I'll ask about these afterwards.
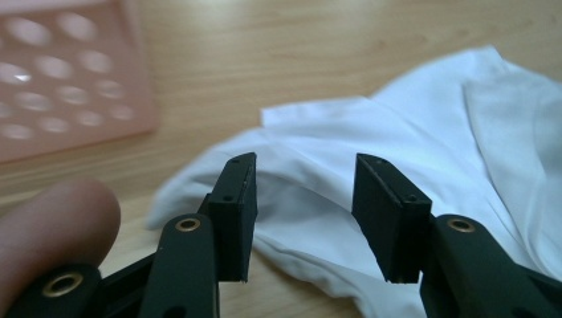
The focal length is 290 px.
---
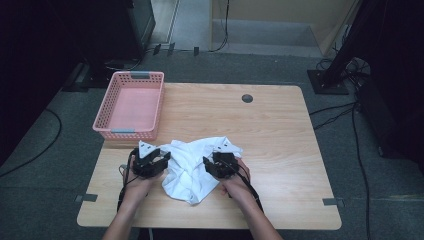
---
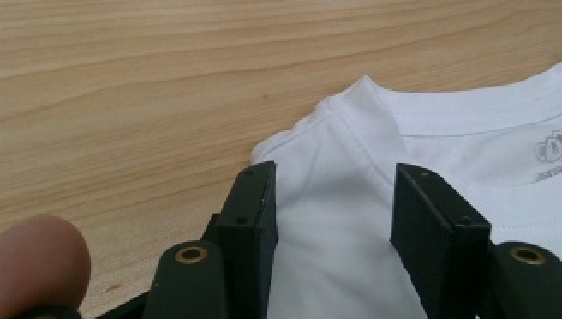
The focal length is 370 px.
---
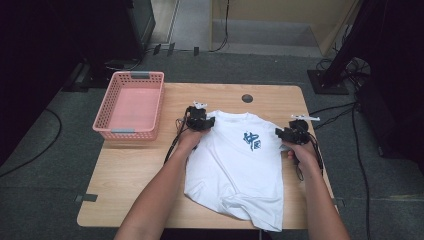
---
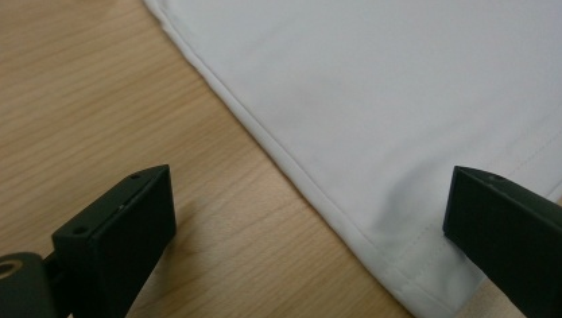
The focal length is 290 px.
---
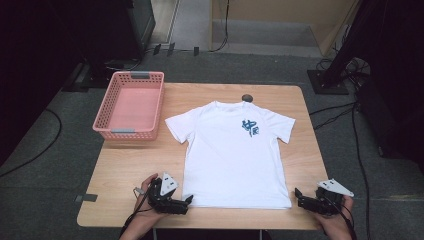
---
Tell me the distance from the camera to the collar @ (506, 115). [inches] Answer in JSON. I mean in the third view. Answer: {"answer_in": 6.0}
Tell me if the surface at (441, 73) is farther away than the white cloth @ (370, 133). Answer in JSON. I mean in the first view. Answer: {"answer": true}
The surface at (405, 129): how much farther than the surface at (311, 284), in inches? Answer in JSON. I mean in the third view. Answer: {"answer_in": 1.5}
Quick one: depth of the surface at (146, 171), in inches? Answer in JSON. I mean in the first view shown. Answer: {"answer_in": 6.0}
